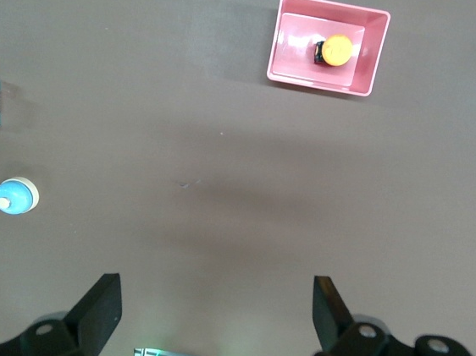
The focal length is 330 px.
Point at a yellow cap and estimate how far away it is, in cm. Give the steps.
Position in the image: (336, 52)
Edges: (337, 35), (337, 65)
Size in pixels = 65 - 35 = 30 px
Real size: about 3.8 cm
Depth = focal length * real size / size in pixels = 330 * 3.8 / 30 = 41.8 cm
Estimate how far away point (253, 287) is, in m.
0.613
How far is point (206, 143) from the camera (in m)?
0.543
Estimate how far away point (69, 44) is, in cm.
50.6
